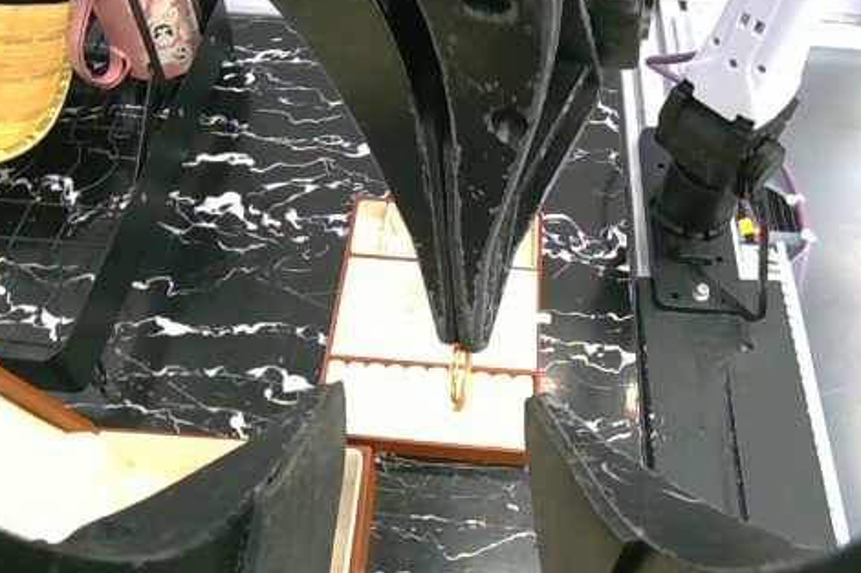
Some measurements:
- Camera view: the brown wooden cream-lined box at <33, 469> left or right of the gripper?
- Left
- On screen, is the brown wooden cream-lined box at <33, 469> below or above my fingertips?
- Below
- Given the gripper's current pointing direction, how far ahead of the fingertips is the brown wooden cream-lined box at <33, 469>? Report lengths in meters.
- 0.116 m
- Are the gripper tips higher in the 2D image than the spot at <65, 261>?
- No
